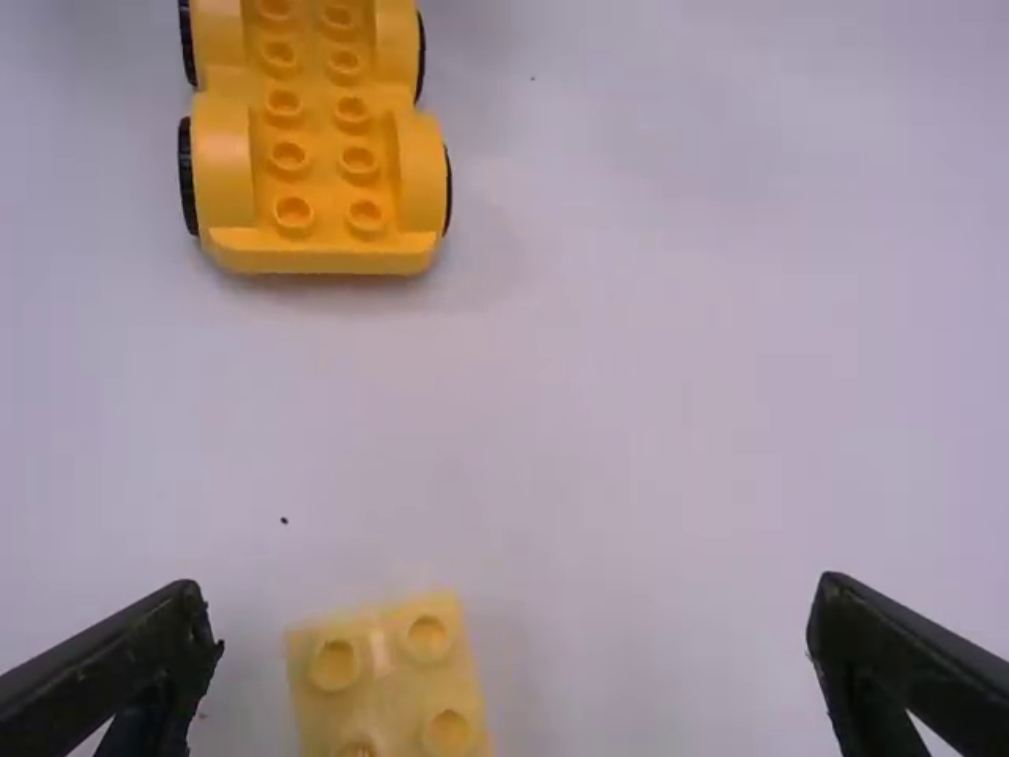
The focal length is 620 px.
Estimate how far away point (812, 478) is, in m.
0.184
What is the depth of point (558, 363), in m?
0.172
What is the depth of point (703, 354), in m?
0.190
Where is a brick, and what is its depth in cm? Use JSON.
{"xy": [391, 680], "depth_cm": 11.0}
